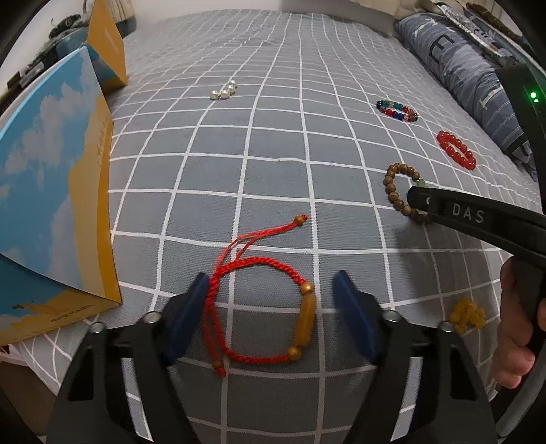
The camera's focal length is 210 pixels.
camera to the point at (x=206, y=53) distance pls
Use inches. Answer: 13.6 inches, roughly.
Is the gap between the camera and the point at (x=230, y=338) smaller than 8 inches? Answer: Yes.
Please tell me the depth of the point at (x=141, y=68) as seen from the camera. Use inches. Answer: About 12.6 inches from the camera.
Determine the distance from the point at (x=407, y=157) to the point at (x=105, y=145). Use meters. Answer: The distance is about 0.314 meters.
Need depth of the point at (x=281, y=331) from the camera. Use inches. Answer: About 4.0 inches.
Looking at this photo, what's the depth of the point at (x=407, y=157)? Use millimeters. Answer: Around 178 millimeters.
